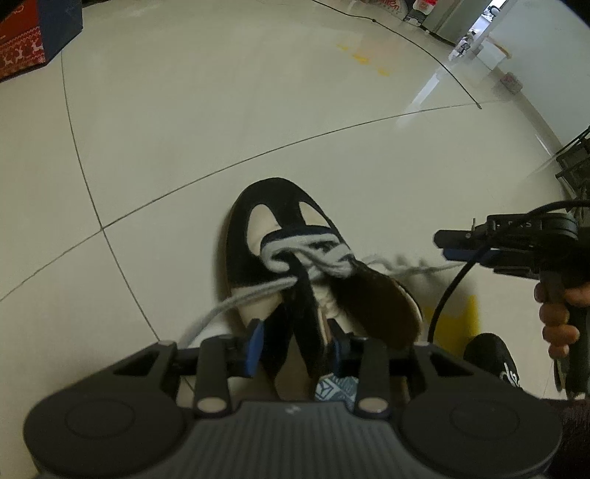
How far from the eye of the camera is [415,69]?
60.6 cm

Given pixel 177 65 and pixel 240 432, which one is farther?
pixel 177 65

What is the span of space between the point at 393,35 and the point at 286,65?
78.9 centimetres

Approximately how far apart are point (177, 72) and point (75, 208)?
0.247 metres

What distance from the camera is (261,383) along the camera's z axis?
0.194 meters

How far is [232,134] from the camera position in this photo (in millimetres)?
282

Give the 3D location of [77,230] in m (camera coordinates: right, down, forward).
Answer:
(-0.191, -0.026, 0.191)

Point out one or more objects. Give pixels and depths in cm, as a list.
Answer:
- tiled floor (184, 129): 26.6 cm

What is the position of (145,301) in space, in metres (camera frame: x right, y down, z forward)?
(-0.114, 0.032, 0.192)

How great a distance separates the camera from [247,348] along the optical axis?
3.90 inches

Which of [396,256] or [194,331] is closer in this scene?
[194,331]

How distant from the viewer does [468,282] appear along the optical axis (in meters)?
0.312

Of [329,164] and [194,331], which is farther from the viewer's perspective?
[329,164]

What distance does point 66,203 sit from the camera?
194 mm

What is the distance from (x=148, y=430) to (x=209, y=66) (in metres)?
0.441

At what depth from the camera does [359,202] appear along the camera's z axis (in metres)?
0.297

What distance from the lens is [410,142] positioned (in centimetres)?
39.3

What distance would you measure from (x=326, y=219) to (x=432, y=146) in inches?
13.47
